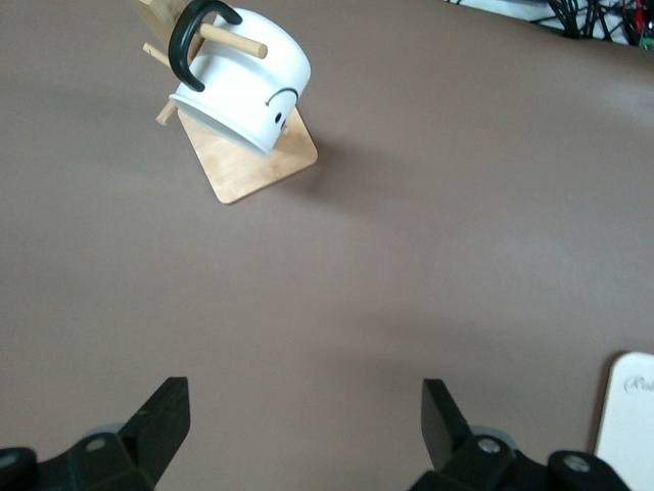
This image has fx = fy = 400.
The cup on the left side of the tool?
Yes.
The cup — how far ahead of the fingertips along the approach axis? (Unit: meters)
Roughly 0.150 m.
vertical gripper-frame offset to the cup? (Unit: meters)
0.166 m up.
